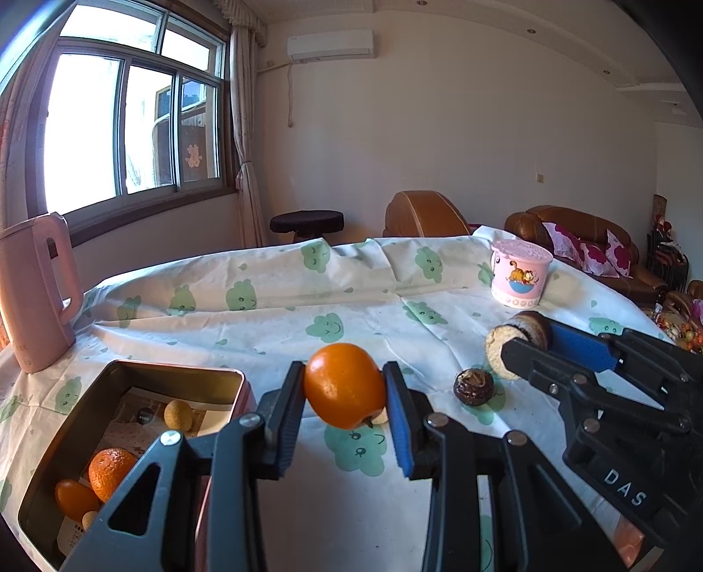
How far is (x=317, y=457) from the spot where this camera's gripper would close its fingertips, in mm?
81

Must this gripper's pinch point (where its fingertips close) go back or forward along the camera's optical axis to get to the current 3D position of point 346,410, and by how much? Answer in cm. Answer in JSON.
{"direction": "back", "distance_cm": 3.2}

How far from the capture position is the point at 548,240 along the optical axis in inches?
69.08

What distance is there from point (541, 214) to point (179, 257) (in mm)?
2958

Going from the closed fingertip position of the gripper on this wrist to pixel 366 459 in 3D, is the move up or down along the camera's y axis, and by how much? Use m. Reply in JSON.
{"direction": "down", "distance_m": 0.073}

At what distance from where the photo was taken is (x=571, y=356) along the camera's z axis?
0.108m

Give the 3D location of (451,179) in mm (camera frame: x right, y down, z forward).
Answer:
(977, -1102, 2127)

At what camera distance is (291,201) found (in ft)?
7.776

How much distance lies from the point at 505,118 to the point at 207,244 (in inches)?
111.55

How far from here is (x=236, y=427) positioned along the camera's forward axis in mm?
71

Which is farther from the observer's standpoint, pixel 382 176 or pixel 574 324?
pixel 382 176

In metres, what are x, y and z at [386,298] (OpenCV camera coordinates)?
(0.060, -0.004, 0.373)

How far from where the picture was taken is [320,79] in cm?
181.8

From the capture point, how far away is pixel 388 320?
0.322m

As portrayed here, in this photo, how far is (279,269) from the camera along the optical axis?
14.63 inches

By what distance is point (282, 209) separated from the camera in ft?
7.900

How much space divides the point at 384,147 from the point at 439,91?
0.796 metres

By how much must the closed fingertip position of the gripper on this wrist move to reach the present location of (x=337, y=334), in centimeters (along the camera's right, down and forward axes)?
(-0.7, 0.2, 16.8)

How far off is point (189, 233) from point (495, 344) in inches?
71.19

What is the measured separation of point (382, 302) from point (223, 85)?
2.414 m

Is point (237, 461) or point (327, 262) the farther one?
point (327, 262)

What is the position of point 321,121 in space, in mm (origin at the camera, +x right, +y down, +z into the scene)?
(-198, -1610, 2015)

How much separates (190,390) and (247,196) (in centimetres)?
219.7

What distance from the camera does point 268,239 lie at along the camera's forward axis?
2.317 meters

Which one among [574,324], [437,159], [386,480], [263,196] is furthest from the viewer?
[263,196]

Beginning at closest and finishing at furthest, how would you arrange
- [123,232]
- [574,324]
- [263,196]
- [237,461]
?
[237,461]
[574,324]
[123,232]
[263,196]

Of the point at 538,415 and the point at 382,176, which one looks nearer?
the point at 538,415
